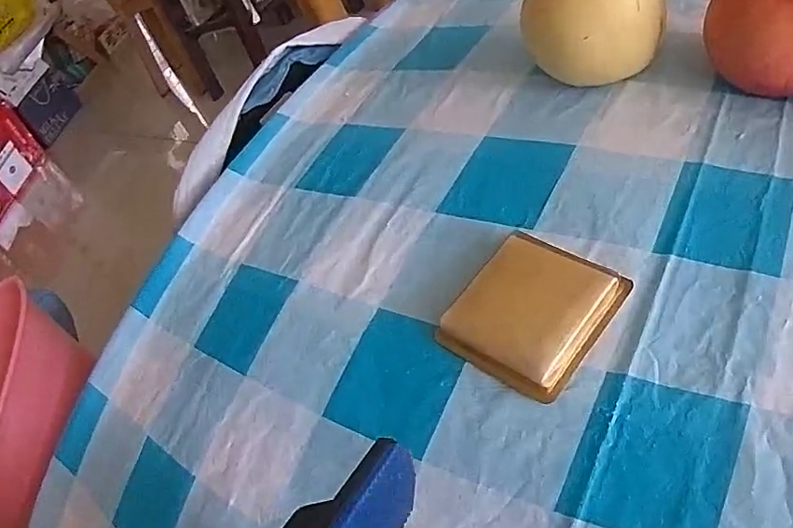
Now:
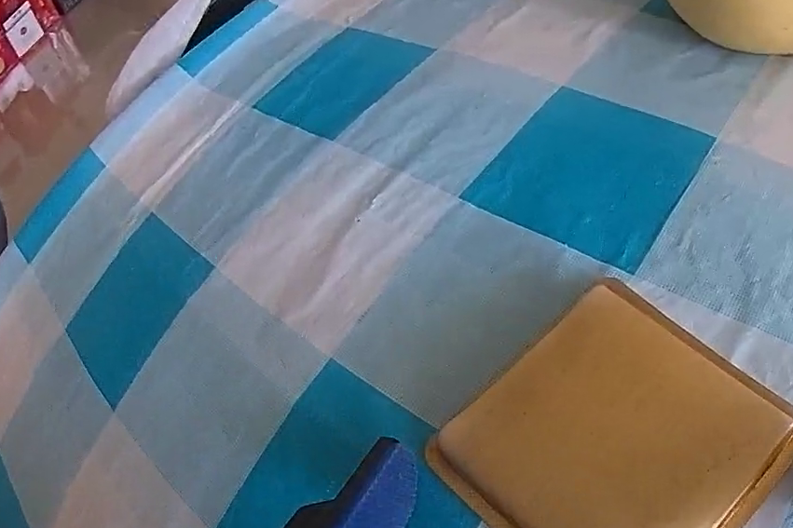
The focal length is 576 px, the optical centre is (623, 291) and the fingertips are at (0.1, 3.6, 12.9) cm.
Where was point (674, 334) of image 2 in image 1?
[554, 252]
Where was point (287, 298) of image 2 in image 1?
[347, 285]
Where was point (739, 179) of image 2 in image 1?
[589, 165]
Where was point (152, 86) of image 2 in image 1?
[212, 187]
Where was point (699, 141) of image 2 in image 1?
[565, 149]
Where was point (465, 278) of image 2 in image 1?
[444, 252]
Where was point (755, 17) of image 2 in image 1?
[589, 65]
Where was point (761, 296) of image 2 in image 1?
[602, 224]
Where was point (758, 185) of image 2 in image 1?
[600, 166]
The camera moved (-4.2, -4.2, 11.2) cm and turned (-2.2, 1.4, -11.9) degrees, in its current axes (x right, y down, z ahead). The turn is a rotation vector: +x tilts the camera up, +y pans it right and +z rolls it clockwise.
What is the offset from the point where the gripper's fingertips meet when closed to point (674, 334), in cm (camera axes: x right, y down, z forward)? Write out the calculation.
Match in image 1: (554, 252)
Lens distortion: small
Corrected for the turn = (554, 252) rotated by (2.2, -1.4, 11.9) degrees = (551, 215)
Parallax in x = 551 − 674 = -123 px
Pixels from centre = 551 − 623 = -72 px
Depth = (focal length × move right − pixels from centre × move ahead) ÷ parallax = (576 × (-4.2) − (-72) × 11.2) ÷ (-123) = (-2419.2 − (-806.4)) ÷ (-123) = -1612.8 ÷ (-123) = 13.1 cm
Right of the camera = (x − centre x) × depth ÷ focal length = (674 − 623) × 13.1 ÷ 576 = 1.2 cm
Down from the camera = (y − centre y) × depth ÷ focal length = (334 − 291) × 13.1 ÷ 576 = 1.0 cm
From the fingertips = (right, down, depth) − fingertips = (1.2, 1.0, 13.1) − (0.1, 3.6, 12.9) = (1.1, -2.6, 0.2) cm
Between the fingers? no
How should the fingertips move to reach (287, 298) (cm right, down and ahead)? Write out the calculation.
Match in image 1: (347, 285)
Lens distortion: too large to triangulate
Depth ≈ 13.7 cm
Right of the camera ≈ -9.1 cm
Down from the camera ≈ 0.2 cm
From the fingertips = (right, down, depth) − fingertips = (-9.1, 0.2, 13.7) − (0.1, 3.6, 12.9) = (-9.2, -3.4, 0.8) cm
Between the fingers? no
